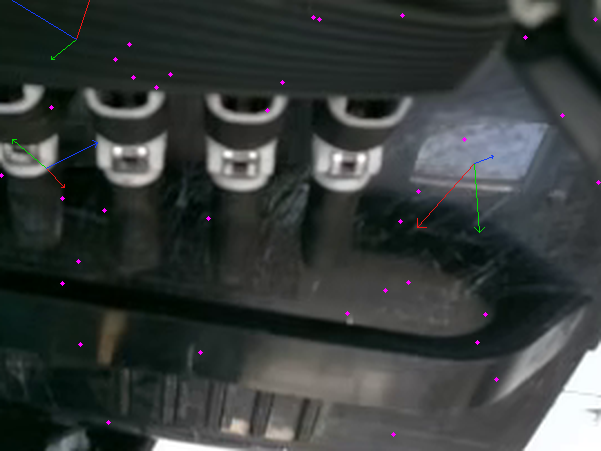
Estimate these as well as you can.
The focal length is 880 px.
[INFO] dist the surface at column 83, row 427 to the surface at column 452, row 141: 19.7 centimetres
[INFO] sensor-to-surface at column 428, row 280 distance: 24.5 centimetres
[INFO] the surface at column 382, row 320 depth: 24.8 centimetres
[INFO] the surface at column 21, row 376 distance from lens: 30.0 centimetres
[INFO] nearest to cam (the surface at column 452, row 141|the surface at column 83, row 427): the surface at column 452, row 141
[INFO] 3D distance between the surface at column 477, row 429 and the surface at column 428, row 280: 8.2 centimetres
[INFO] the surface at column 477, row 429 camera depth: 29.9 centimetres
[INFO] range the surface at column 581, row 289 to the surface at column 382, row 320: 5.9 centimetres
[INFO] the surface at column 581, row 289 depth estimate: 24.9 centimetres
